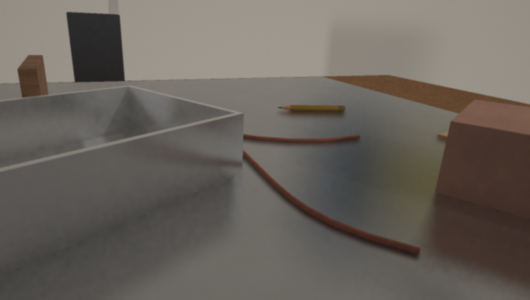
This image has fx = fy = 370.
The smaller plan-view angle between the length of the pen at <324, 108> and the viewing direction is 80°.
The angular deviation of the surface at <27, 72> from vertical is 2°.
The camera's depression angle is 19°.
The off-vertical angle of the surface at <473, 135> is 0°.
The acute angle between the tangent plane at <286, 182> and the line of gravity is 90°.
